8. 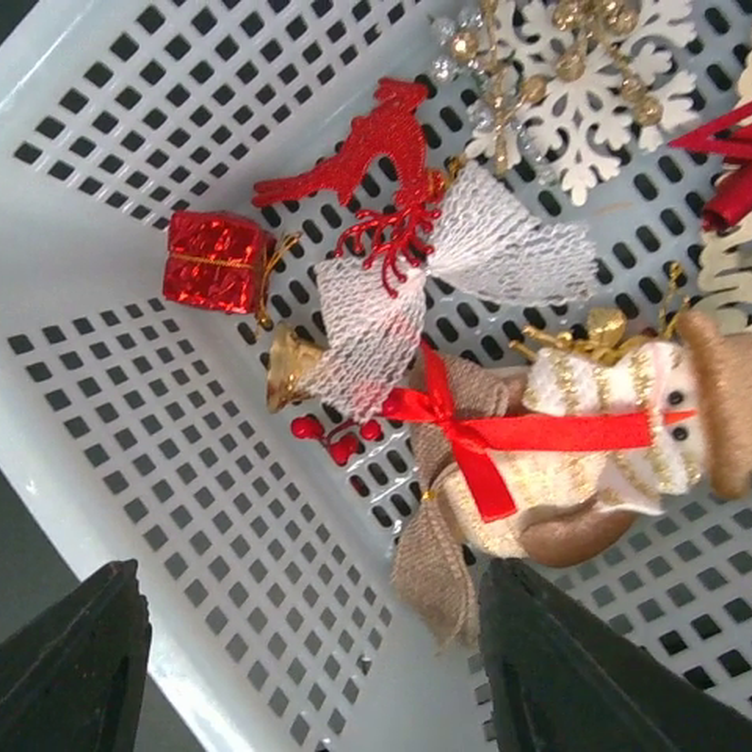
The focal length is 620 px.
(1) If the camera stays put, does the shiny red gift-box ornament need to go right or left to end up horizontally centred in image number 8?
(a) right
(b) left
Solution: (a)
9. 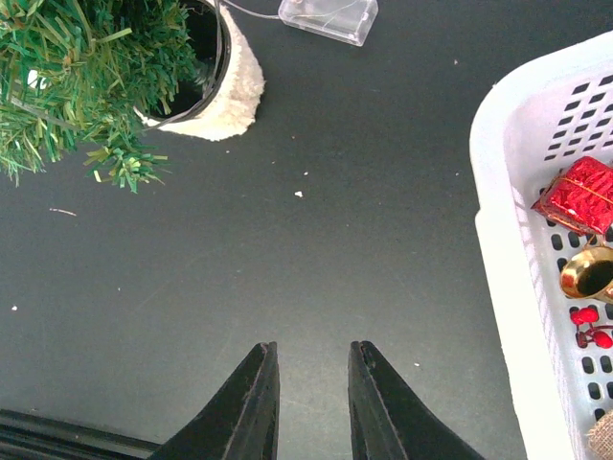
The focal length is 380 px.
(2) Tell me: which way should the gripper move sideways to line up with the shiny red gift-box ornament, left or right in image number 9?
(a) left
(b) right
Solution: (b)
